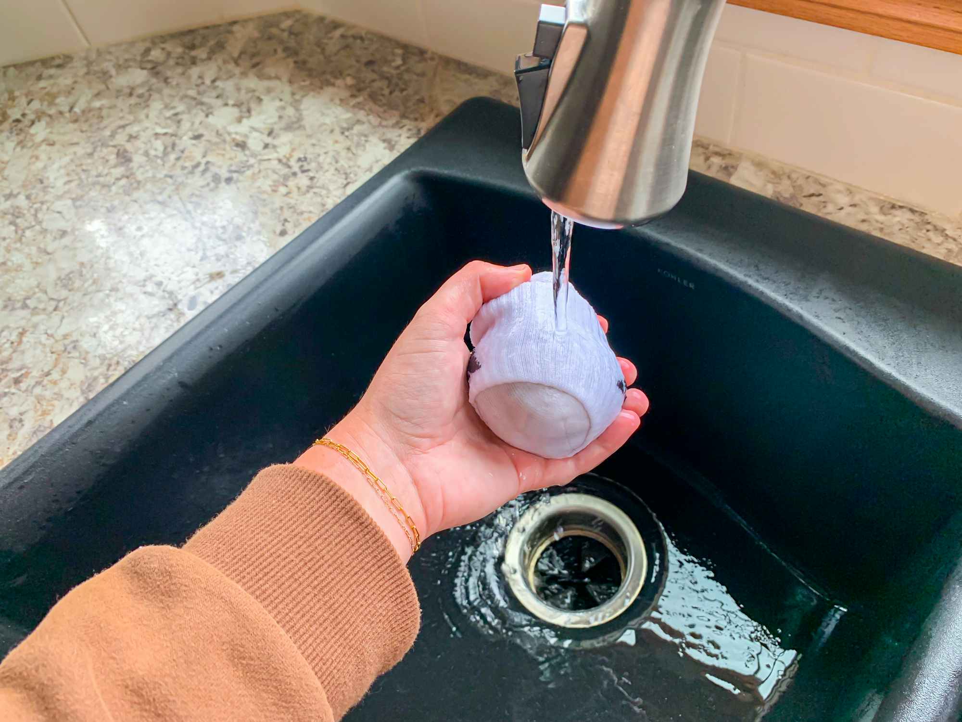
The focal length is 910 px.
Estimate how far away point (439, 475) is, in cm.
58.3
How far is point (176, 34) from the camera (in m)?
0.79
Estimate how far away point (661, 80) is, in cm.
35.1
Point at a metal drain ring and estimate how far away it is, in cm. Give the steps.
Location: (573, 524)
Opposite edges: (504, 547), (646, 559)
Apparent size = sqrt((646 - 504)^2 + (559 - 547)^2) = 143 px
Actual size ≈ 10.5 cm
Depth = focal length * actual size / apparent size = 910 * 10.5 / 143 = 66.8 cm
